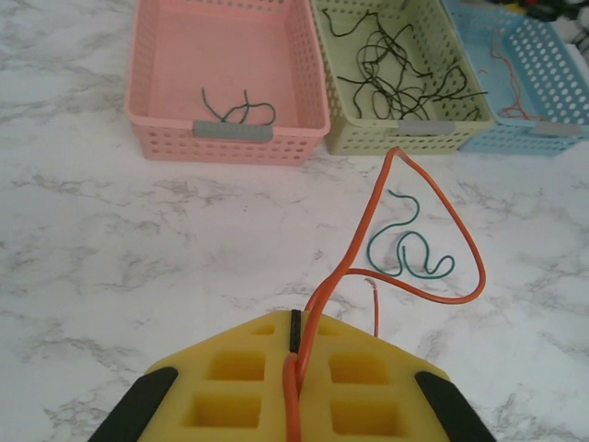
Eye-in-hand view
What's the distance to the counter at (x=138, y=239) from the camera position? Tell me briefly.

Seen from the camera, the counter at (x=138, y=239) lies at a depth of 14.8 inches.

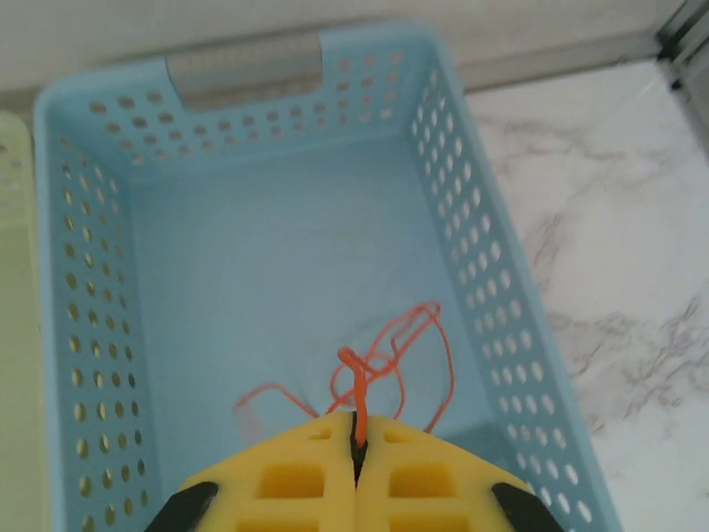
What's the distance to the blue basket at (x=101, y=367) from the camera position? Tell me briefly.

Seen from the camera, the blue basket at (x=101, y=367) lies at a depth of 8.2 inches.

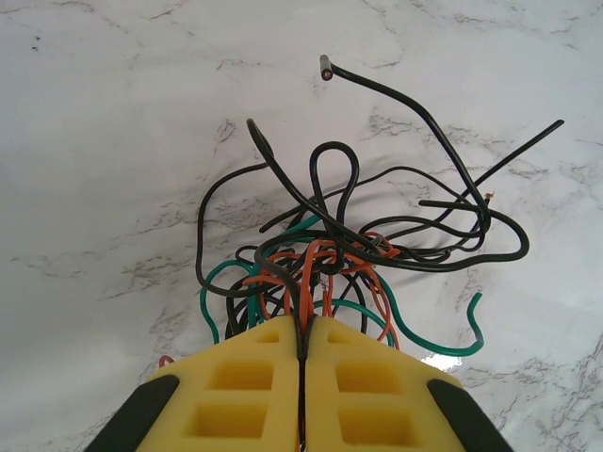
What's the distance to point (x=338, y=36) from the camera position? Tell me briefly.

Seen from the camera, point (x=338, y=36) lies at a depth of 8.4 inches.

